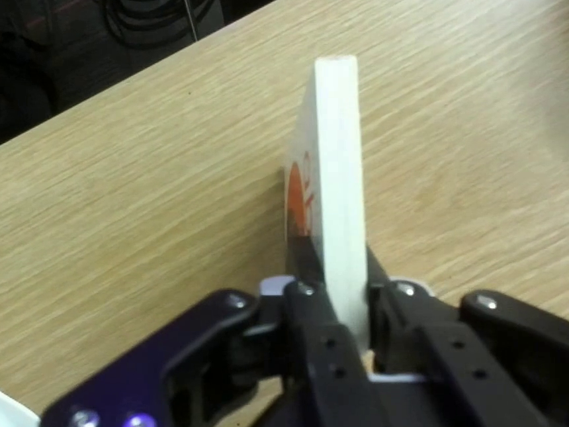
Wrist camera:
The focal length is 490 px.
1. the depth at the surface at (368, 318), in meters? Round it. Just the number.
0.14
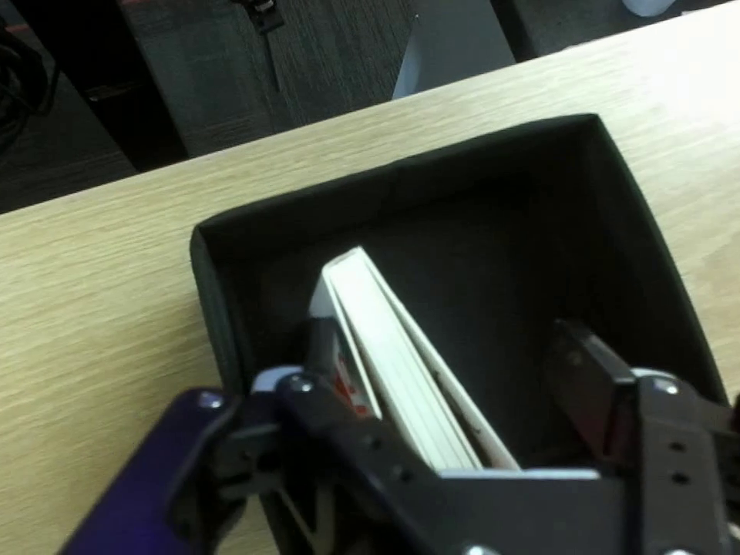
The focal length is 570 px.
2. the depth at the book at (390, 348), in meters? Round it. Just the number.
0.15
